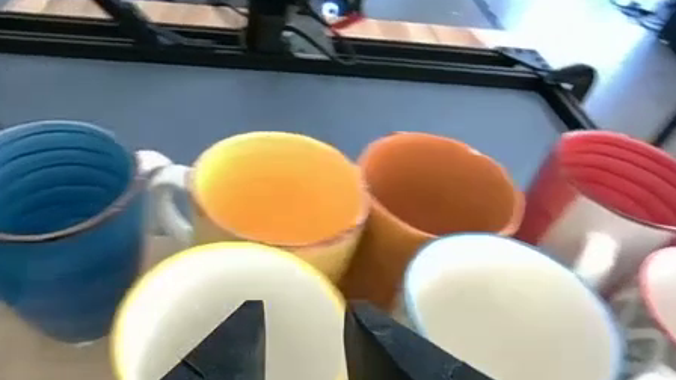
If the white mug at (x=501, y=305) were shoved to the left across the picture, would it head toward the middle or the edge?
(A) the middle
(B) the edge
A
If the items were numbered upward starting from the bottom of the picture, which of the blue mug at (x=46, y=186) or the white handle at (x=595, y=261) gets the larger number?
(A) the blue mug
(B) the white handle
A
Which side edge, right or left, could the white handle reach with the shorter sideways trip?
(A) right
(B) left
A
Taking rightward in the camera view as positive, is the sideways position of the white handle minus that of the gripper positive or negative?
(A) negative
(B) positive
B
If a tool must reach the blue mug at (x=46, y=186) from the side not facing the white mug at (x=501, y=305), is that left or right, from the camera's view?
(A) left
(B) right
A
